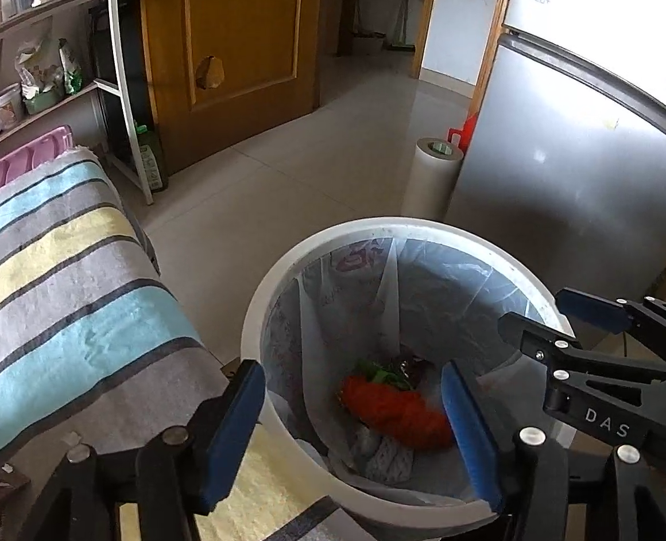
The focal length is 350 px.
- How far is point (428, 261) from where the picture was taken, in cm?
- 31.4 cm.
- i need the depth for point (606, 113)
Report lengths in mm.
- 403 mm.
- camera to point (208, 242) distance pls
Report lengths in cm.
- 92.2 cm.
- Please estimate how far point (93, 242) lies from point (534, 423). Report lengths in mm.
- 337 mm.
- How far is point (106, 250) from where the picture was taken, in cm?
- 19.7 cm.
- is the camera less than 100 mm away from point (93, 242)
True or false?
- False.
